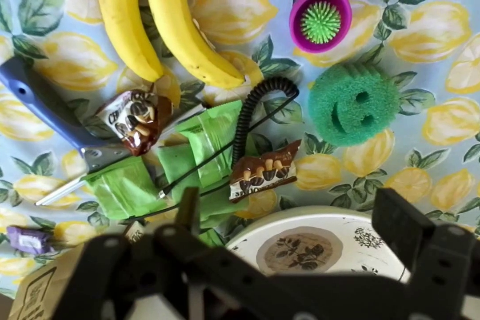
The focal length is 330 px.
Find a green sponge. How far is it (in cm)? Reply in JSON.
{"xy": [355, 94], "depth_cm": 35.7}
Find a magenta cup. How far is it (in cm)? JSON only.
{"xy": [309, 47], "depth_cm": 33.1}
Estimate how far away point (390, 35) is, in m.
0.357
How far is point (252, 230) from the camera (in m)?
0.477
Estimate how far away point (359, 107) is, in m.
0.367
